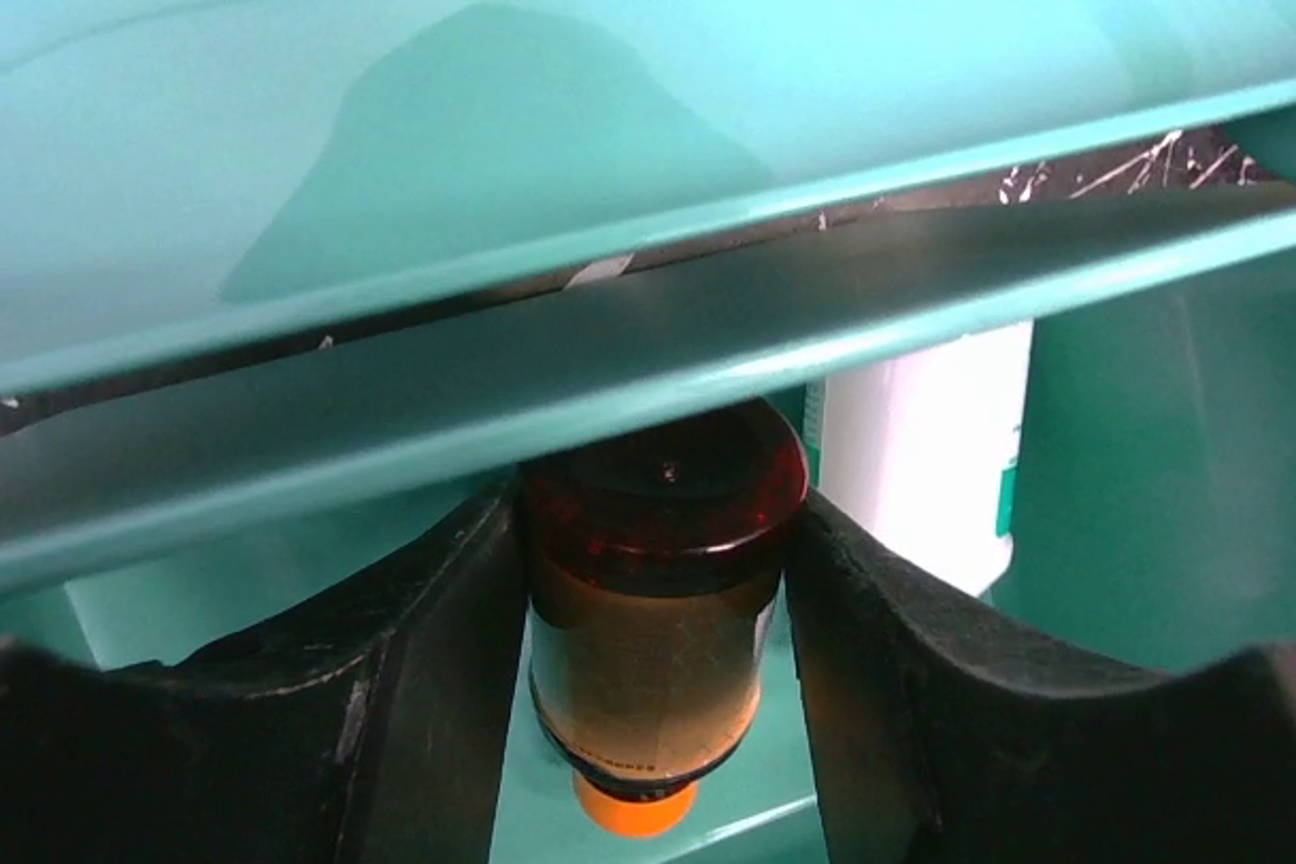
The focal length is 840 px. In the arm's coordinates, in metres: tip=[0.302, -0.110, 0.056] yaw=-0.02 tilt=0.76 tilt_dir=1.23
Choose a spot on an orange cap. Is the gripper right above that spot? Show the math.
Orange cap: pixel (622, 818)
Spot straight below the gripper: (655, 505)
Offset right in the picture ≈ -0.006 m
Offset up in the picture ≈ -0.061 m
Picture right, in the arm's axes = (cos(yaw), sin(yaw)) = (cos(-0.02), sin(-0.02)) = (1.000, -0.020)
Picture up, in the arm's axes = (-sin(yaw), cos(yaw)) = (0.020, 1.000)
Move = offset right · picture right + offset up · picture up = -0.006 · (1.000, -0.020) + (-0.061) · (0.020, 1.000) = (-0.007, -0.061) m
Goal = tip + move = (0.302, -0.110) + (-0.007, -0.061) = (0.295, -0.171) m
Distance to move = √((-0.007)² + (-0.061)²) = 0.061 m
Lined up (within 0.02 m)? 0.061 ≥ 0.02, so no
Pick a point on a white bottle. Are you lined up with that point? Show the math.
White bottle: pixel (916, 435)
Spot straight below the gripper: (655, 505)
Offset right in the picture ≈ 0.049 m
Offset up in the picture ≈ 0.011 m
Picture right, in the arm's axes = (cos(yaw), sin(yaw)) = (cos(-0.02), sin(-0.02)) = (1.000, -0.020)
Picture up, in the arm's axes = (-sin(yaw), cos(yaw)) = (0.020, 1.000)
Move = offset right · picture right + offset up · picture up = 0.049 · (1.000, -0.020) + 0.011 · (0.020, 1.000) = (0.049, 0.010) m
Goal = tip + move = (0.302, -0.110) + (0.049, 0.010) = (0.351, -0.100) m
Distance to move = √(0.049² + 0.010²) = 0.050 m
Lined up (within 0.02 m)? 0.050 ≥ 0.02, so no
